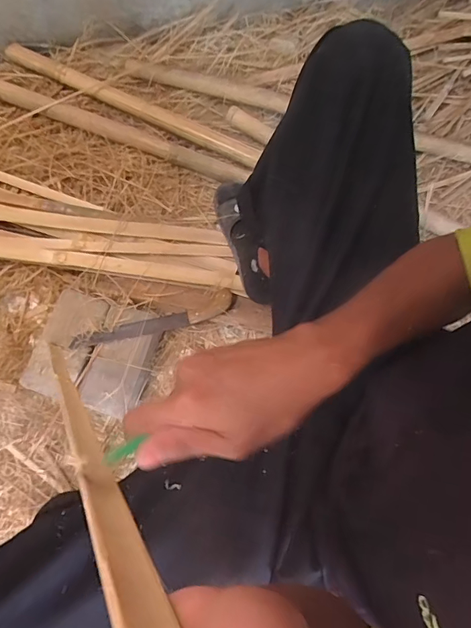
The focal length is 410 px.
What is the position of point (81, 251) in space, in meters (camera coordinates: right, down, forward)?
(-0.308, -0.125, 0.828)

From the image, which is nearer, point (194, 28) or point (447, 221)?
point (447, 221)

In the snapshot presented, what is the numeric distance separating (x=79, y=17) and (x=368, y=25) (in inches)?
33.18

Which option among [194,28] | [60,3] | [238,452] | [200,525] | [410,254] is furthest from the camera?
[194,28]

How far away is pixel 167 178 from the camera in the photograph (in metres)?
0.95

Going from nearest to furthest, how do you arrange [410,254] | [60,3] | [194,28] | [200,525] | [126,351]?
[410,254], [200,525], [126,351], [60,3], [194,28]

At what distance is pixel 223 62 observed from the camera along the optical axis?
3.380ft

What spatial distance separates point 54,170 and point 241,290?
1.646 ft

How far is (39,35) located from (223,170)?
55.8cm

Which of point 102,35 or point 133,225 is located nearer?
point 133,225

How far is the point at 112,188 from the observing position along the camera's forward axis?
93.0cm

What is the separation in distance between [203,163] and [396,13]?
0.67 meters

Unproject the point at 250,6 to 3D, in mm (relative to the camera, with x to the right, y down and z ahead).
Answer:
(38, -772, 1040)

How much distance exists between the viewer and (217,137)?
0.94m

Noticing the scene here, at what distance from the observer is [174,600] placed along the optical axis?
165 mm

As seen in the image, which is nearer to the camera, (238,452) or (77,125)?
(238,452)

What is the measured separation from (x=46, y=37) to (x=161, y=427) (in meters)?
1.12

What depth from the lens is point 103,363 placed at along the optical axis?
79.7cm

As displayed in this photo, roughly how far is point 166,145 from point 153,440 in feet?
2.69

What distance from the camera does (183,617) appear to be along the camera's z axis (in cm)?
15.6

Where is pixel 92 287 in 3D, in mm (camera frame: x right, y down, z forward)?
(-293, -54, 847)

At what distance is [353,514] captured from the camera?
366 mm

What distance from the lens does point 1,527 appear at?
2.538 feet
